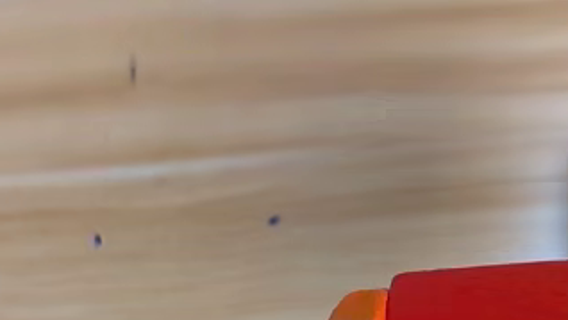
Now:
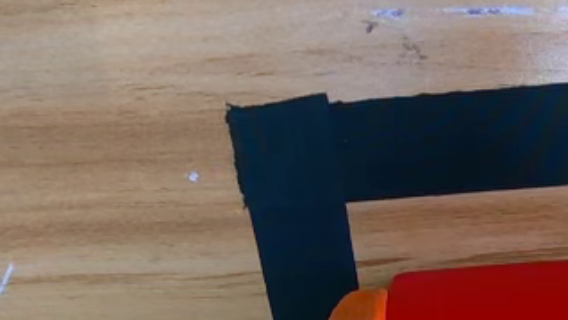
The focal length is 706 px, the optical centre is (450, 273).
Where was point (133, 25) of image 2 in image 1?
out of view
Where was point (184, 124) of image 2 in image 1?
out of view
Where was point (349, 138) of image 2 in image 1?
out of view
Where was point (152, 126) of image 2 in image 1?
out of view
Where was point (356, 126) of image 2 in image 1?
out of view
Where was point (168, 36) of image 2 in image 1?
out of view
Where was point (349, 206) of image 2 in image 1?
out of view
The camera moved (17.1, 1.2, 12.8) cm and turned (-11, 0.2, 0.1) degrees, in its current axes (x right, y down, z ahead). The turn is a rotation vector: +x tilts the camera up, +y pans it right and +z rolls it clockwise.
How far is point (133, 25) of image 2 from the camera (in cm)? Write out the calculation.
Match in image 1: out of view, so can't triangulate
Estimated depth ≈ 12.9 cm
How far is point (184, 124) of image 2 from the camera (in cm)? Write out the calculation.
Match in image 1: out of view, so can't triangulate
Estimated depth ≈ 13.6 cm
